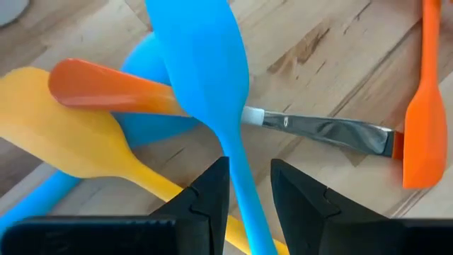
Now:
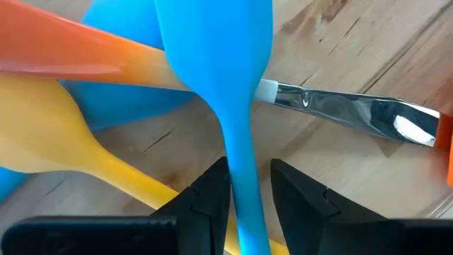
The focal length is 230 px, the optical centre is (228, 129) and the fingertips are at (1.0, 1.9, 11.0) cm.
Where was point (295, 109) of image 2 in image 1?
[278, 129]
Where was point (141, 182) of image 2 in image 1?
[164, 186]
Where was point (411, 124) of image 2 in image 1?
[373, 139]
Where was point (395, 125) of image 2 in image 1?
[360, 139]
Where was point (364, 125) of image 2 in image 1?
[335, 139]
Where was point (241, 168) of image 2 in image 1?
[239, 173]
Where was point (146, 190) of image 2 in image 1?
[167, 192]
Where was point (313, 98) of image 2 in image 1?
[292, 121]
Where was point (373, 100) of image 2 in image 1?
[340, 121]
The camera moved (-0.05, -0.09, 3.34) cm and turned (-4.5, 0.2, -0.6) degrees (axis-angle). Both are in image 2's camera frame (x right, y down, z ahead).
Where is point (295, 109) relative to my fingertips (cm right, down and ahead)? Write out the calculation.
Same point in image 1: (278, 129)
Lens distortion: small
With the camera's turn undone = (278, 129) rotated by (4.5, -0.2, 0.6) degrees = (277, 111)
Parallax in x = 277 - 295 = -18 px
Pixels from centre = 277 - 228 = 49 px
Depth = (focal length × move right - pixels from centre × move ahead) / parallax = (230 × (-0.05) - 49 × 3.34) / (-18) = (-11.5 - 163.66) / (-18) = -175.16 / (-18) = 9.7 cm
Right of the camera = (x - centre x) × depth / focal length = (295 - 228) × 9.7 / 230 = 2.8 cm
Down from the camera = (y - centre y) × depth / focal length = (109 - 129) × 9.7 / 230 = -0.8 cm
Offset = (right, down, depth) - fingertips = (2.8, -0.8, 9.7) - (1.0, 1.9, 11.0) = (1.8, -2.7, -1.3) cm
Between the fingers? no
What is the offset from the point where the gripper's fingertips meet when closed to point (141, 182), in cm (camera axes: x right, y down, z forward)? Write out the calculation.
Same point in image 1: (164, 186)
Lens distortion: small
With the camera's turn undone = (164, 186) rotated by (4.5, -0.2, 0.6) degrees = (164, 167)
Parallax in x = 164 - 141 = 23 px
Pixels from centre = 164 - 228 = -64 px
Depth = (focal length × move right - pixels from centre × move ahead) / parallax = (230 × (-0.05) - (-64) × 3.34) / 23 = (-11.5 - (-213.76)) / 23 = 202.26 / 23 = 8.8 cm
Right of the camera = (x - centre x) × depth / focal length = (141 - 228) × 8.8 / 230 = -3.3 cm
Down from the camera = (y - centre y) × depth / focal length = (182 - 129) × 8.8 / 230 = 2.0 cm
Offset = (right, down, depth) - fingertips = (-3.3, 2.0, 8.8) - (1.0, 1.9, 11.0) = (-4.3, 0.1, -2.2) cm
Between the fingers? maybe
